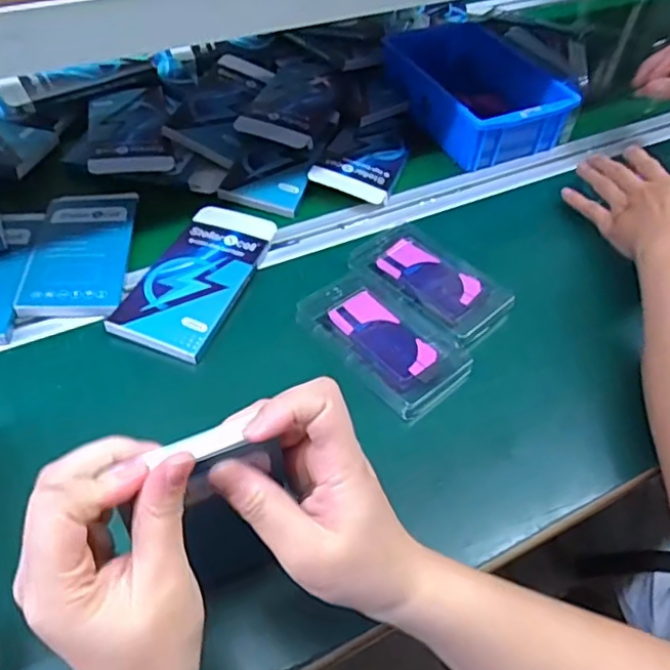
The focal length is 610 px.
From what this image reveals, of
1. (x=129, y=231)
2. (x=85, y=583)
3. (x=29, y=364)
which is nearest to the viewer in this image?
(x=85, y=583)

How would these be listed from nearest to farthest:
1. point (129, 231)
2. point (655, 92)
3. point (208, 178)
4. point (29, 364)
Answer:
1. point (29, 364)
2. point (129, 231)
3. point (208, 178)
4. point (655, 92)

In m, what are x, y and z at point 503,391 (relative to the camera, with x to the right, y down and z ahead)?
(0.129, 0.043, 0.466)

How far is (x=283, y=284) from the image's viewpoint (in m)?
0.512

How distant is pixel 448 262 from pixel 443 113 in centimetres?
19.7

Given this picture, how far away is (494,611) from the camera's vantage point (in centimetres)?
31.1

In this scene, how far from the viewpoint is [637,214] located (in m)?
0.530

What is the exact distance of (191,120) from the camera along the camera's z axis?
619mm

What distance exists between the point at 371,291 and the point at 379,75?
33.0 cm

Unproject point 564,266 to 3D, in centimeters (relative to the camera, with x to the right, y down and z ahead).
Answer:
(20.3, -6.0, 53.9)

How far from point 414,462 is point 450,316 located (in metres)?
0.133

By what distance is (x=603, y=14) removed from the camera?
1.077 metres

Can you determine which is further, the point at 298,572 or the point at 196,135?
the point at 196,135

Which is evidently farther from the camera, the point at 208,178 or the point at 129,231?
the point at 208,178

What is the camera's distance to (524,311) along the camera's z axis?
0.507 meters

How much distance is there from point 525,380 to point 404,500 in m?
0.138

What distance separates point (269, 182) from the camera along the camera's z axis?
58.8 cm

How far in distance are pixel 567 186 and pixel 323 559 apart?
1.545 feet

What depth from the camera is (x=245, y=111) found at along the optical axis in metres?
0.625

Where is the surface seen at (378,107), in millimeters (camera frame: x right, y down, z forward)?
(48, -253, 677)

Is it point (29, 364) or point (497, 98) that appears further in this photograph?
point (497, 98)

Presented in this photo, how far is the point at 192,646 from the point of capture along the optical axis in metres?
0.268

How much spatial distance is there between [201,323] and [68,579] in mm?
261
